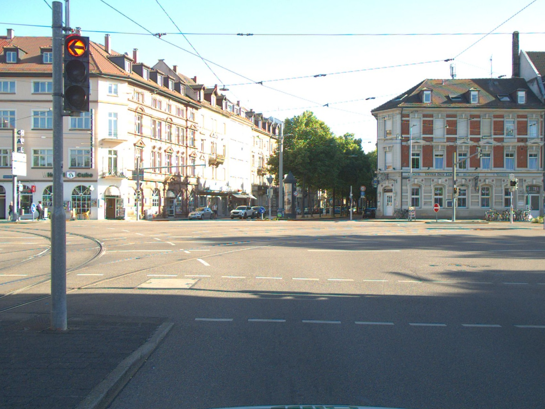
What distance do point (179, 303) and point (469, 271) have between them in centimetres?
722

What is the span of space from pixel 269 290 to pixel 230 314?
175 cm

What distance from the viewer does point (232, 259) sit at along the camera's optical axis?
13.8 metres

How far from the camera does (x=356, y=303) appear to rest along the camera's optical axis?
8263mm

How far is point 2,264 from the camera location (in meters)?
12.8

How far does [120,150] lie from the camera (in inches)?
2311

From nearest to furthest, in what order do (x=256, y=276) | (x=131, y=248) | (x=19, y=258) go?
(x=256, y=276) → (x=19, y=258) → (x=131, y=248)

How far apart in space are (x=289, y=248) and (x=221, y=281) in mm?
7171

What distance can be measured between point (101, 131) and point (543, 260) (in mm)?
50488

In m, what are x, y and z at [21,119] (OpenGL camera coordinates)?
(-26.04, 8.36, -57.61)

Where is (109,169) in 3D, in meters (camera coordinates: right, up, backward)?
(-17.10, 3.51, -58.02)

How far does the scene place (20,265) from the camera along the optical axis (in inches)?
496

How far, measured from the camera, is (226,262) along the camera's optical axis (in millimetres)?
13077

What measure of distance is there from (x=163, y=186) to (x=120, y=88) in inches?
527

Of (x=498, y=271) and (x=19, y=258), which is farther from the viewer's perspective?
(x=19, y=258)

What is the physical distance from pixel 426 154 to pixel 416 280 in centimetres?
4906

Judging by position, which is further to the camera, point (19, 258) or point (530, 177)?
point (530, 177)

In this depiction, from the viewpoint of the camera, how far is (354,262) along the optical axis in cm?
1333

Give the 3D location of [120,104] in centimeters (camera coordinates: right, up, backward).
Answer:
(-1613, 1013, -5856)

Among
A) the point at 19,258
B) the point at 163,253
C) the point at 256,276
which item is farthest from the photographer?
the point at 163,253

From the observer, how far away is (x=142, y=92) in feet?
205

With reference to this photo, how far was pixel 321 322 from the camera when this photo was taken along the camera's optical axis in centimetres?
684

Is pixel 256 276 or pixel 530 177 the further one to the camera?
pixel 530 177
